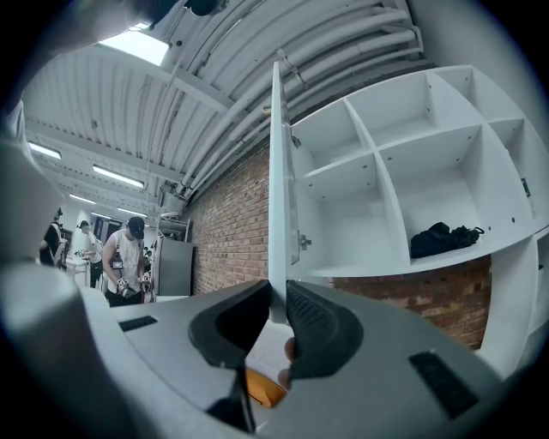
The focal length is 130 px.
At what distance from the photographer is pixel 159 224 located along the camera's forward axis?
1933mm

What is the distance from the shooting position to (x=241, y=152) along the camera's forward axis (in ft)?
4.93

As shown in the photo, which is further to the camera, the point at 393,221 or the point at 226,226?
the point at 226,226

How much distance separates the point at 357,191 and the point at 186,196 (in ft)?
9.77

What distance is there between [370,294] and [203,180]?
7.687ft

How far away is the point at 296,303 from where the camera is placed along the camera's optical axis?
3.58 inches

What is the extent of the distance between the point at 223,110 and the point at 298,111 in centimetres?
78.6

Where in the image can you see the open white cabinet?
(404,177)

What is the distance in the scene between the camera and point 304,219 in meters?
0.44

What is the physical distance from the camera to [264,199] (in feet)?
3.41

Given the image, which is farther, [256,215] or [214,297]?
[256,215]

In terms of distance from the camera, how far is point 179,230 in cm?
234.4

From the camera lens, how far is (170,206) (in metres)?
3.06

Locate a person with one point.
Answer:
[127,258]

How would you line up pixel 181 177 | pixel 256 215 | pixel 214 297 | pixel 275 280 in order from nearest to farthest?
pixel 214 297 < pixel 275 280 < pixel 256 215 < pixel 181 177

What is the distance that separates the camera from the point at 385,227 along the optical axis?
412mm

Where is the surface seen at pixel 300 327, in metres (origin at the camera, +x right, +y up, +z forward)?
(0.018, -0.083, 0.080)

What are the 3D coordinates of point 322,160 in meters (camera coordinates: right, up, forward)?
(0.249, 0.320, 0.667)

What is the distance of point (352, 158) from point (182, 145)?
240.2cm
